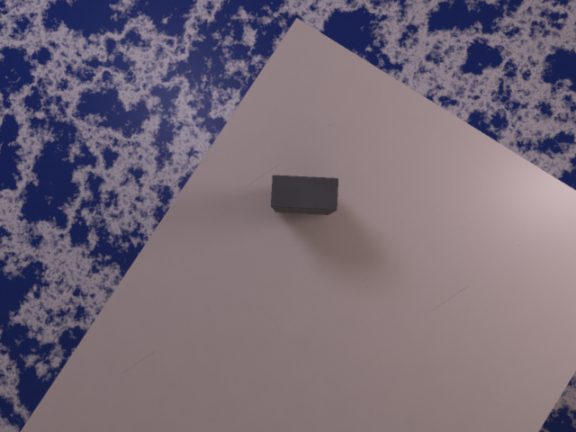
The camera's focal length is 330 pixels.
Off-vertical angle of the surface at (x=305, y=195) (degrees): 90
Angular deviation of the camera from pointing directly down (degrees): 3
